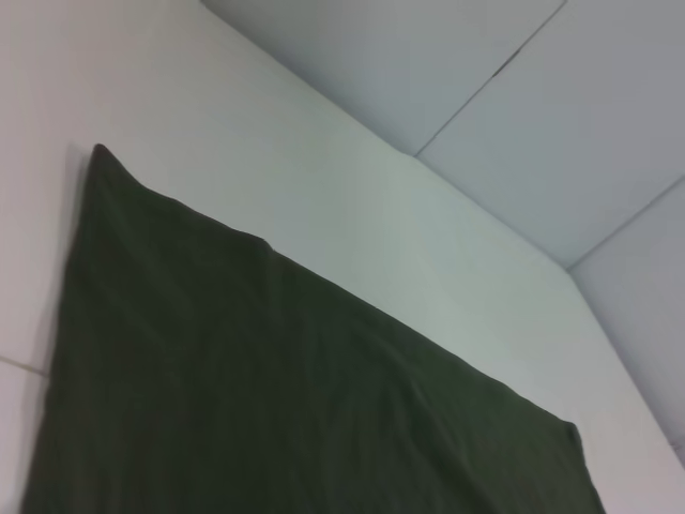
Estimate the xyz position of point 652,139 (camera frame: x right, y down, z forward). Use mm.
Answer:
(451, -174, 937)

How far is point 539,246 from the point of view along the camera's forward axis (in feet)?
3.452

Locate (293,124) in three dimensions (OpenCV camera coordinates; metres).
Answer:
(-0.044, -0.145, 0.686)

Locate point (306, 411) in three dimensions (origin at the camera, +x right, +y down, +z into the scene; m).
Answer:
(-0.017, 0.088, 0.382)

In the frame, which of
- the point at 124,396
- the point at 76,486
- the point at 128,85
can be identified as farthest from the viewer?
the point at 128,85

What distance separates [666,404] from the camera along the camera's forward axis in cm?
90.1

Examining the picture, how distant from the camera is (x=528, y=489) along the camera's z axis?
0.483m

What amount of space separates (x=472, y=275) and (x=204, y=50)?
38.0 cm

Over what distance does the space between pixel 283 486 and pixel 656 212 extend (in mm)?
871

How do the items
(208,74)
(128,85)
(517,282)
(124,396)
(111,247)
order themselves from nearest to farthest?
(124,396)
(111,247)
(128,85)
(208,74)
(517,282)

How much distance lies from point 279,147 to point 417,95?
286 millimetres

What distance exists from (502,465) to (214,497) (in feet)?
0.847

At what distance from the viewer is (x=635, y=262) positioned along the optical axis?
1008mm

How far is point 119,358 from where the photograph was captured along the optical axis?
1.026 feet

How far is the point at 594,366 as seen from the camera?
33.60 inches

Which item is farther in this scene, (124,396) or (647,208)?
(647,208)

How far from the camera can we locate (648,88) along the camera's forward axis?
2.884ft

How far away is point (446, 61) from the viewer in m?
0.808

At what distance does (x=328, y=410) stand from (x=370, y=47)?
0.521 meters

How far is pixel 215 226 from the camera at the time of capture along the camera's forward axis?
44.0 centimetres

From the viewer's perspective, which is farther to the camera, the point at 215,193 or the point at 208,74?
the point at 208,74

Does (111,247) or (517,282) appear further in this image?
(517,282)

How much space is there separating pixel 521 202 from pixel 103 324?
783 millimetres
